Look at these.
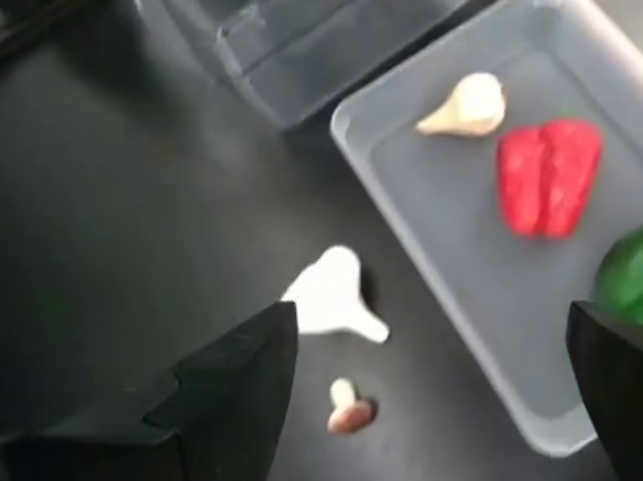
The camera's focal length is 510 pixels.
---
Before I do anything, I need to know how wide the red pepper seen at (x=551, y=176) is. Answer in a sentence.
It's about 58 mm across.
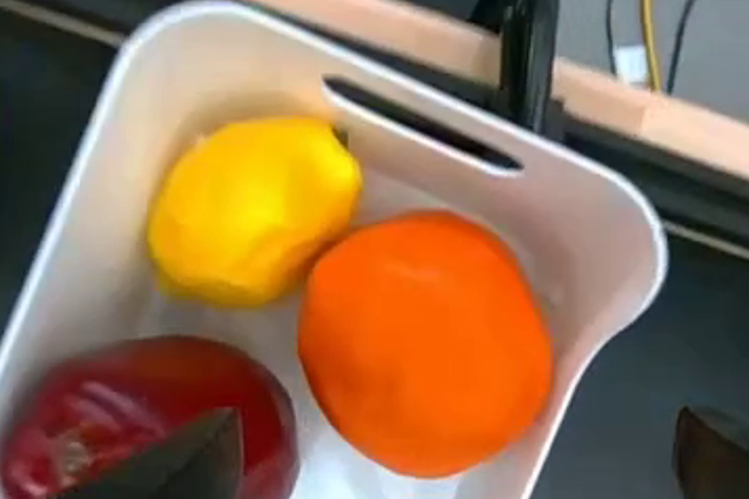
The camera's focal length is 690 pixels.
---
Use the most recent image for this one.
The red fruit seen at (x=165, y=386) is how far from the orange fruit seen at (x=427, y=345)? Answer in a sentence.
It's about 65 mm.
